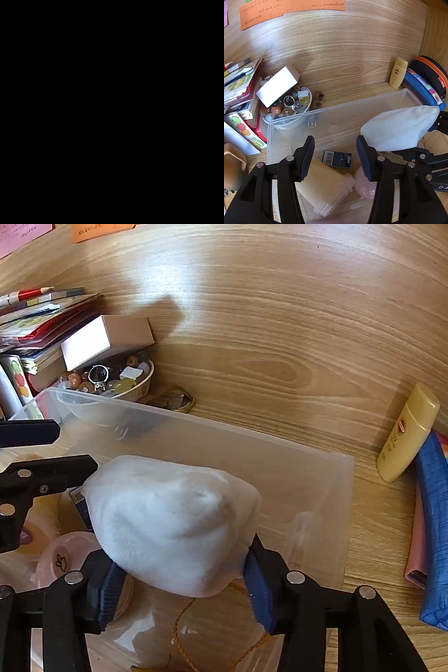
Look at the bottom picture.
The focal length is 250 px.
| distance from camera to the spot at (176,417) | 15.8 centimeters |
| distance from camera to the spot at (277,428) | 27.2 centimeters |
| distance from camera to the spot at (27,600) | 5.2 centimeters |
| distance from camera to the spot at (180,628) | 12.9 centimeters |
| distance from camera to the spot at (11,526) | 6.5 centimeters |
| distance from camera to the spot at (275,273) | 18.2 centimeters |
